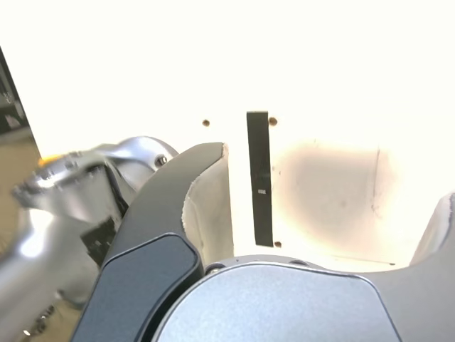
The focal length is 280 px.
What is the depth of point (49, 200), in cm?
21.1
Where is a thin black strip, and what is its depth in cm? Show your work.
Position in the image: (259, 178)
Opposite edges: (251, 179), (270, 178)
Size in the image = √((270 - 251)² + (179 - 178)²) = 19 px
Physical size ≈ 1.9 cm
Distance = focal length × physical size / size in the image = 280 × 1.9 / 19 = 28.0 cm
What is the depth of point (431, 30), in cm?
19.0
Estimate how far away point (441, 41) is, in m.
0.191
